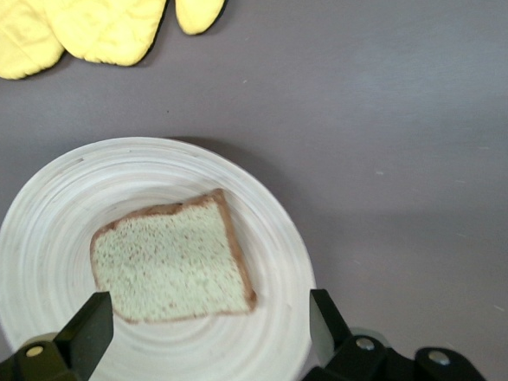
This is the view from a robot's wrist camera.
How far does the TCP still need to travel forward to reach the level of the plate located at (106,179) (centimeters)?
About 13.7 cm, forward only.
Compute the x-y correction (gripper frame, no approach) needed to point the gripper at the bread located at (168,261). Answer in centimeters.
You'd move 4.7 cm to the left and 3.5 cm down.
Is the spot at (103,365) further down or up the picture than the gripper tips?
The spot at (103,365) is further down in the picture.
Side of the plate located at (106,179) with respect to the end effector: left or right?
Left, no doubt.
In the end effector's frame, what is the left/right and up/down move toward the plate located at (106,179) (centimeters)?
In the gripper frame, pointing the fingers straight at the plate located at (106,179) calls for a shift of 9.9 cm to the left and 4.0 cm up.
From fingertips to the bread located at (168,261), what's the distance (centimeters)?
The bread located at (168,261) is 14.9 cm away.
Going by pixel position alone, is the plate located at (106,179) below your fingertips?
No.
